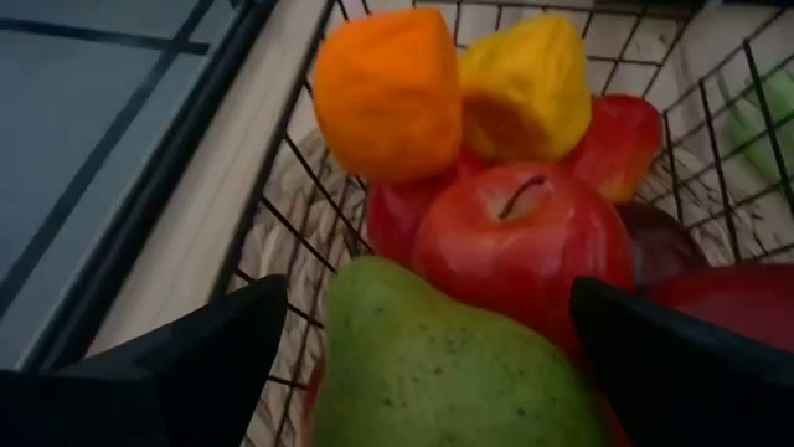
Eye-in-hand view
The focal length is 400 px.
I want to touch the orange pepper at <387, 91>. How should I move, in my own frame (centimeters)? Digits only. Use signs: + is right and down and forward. [-1.5, -5.2, +5.7]
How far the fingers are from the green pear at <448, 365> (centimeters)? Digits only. 2.5
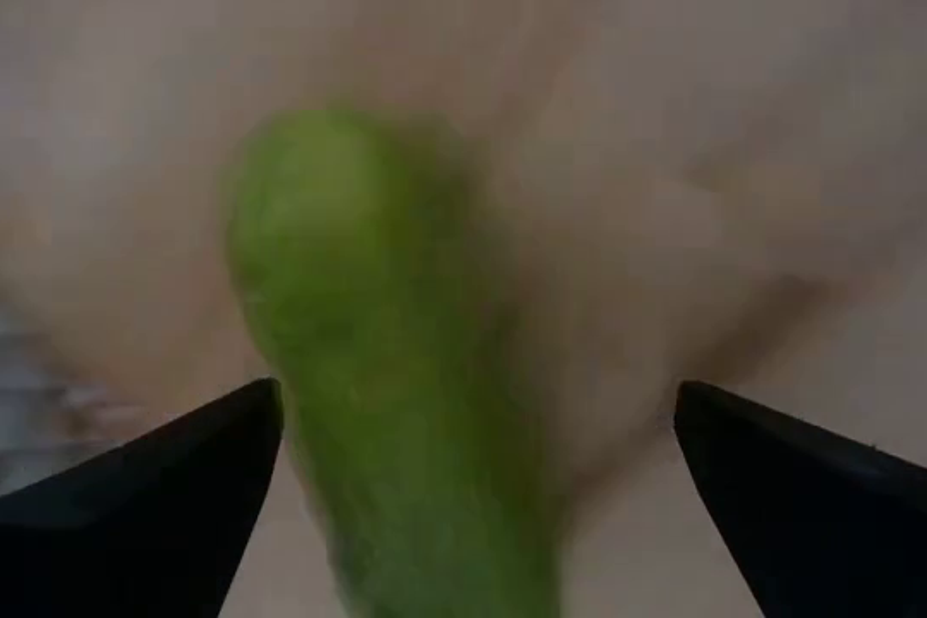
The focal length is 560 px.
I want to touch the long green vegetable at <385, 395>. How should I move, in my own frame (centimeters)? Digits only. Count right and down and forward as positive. [-2.1, -0.2, +0.3]
